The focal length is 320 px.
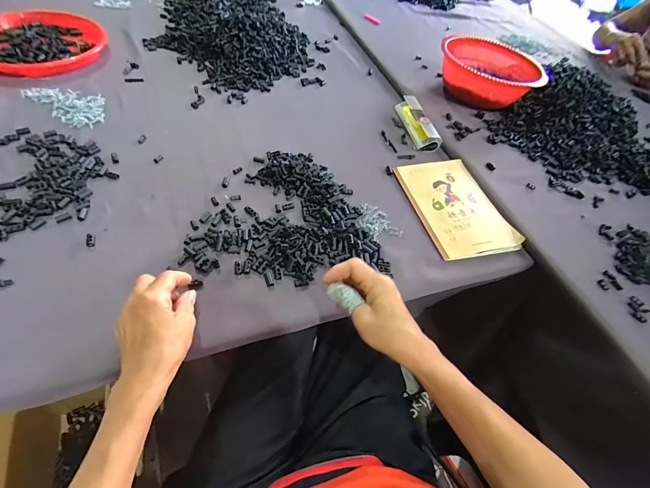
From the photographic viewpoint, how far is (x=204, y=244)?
1.454 feet

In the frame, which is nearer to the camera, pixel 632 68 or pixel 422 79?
pixel 422 79

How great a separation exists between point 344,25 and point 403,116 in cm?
53.6

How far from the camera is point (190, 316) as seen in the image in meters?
0.333

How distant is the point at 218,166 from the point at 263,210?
128mm

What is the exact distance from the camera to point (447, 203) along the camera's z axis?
1.830 ft

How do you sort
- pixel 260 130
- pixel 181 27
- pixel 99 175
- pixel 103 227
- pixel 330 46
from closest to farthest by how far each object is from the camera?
1. pixel 103 227
2. pixel 99 175
3. pixel 260 130
4. pixel 181 27
5. pixel 330 46

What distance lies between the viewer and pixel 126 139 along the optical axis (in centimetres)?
55.8

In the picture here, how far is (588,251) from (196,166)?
66.8cm

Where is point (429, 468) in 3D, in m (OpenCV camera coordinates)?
(0.135, 0.292, 0.420)

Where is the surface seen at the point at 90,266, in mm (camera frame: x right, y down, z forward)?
(-301, 29, 415)

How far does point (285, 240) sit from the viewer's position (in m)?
0.452

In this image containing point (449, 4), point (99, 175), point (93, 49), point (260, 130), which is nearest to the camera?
point (99, 175)

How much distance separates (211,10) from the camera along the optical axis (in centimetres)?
85.1

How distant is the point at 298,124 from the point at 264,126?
7.4 centimetres

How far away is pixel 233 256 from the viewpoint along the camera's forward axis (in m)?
0.443

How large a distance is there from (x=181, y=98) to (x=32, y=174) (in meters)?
0.298

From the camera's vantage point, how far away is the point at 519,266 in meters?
0.525

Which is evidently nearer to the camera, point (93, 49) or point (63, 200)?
point (63, 200)

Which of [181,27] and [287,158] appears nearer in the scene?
[287,158]

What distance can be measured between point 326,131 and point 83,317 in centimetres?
52.4

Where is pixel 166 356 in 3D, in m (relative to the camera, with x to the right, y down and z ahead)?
(-0.144, 0.102, 0.293)

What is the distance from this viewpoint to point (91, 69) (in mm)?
681
